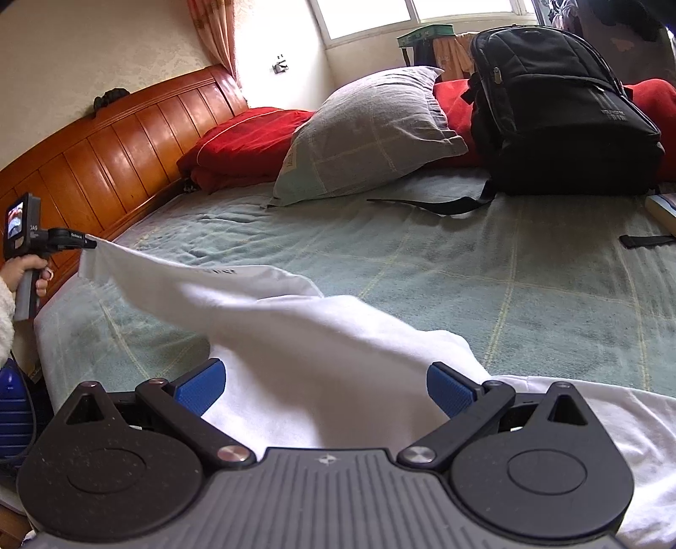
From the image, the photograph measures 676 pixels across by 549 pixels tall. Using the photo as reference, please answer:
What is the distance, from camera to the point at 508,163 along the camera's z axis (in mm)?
383

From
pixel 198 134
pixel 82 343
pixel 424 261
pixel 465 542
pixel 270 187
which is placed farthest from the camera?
pixel 198 134

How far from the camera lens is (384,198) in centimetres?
56.3

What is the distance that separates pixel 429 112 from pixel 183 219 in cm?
75.1

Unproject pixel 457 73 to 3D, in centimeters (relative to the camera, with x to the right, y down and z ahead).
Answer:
(68.4, -113.6, 125.9)

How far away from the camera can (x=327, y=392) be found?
0.672 feet

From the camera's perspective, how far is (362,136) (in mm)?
580

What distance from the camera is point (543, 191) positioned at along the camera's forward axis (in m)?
0.405

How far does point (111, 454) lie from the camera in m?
0.048

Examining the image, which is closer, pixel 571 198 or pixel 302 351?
pixel 302 351

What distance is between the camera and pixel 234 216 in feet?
2.409

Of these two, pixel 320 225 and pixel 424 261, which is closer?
pixel 424 261

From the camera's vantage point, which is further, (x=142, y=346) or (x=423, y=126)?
(x=423, y=126)

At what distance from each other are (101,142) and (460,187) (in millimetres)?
1321

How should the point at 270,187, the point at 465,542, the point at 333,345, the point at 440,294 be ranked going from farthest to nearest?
the point at 270,187 > the point at 440,294 > the point at 333,345 > the point at 465,542

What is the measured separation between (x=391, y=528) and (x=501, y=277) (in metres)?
0.332

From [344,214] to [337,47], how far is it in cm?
236.8

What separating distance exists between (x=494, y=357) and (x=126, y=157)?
1422mm

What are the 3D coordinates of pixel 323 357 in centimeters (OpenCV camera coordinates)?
(-0.3, 4.6, 21.2)

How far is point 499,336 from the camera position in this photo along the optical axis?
0.253m

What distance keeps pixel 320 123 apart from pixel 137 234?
0.753m

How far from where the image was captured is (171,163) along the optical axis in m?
1.221

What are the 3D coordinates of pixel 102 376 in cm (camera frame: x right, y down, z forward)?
(-34.0, 13.1, 37.3)
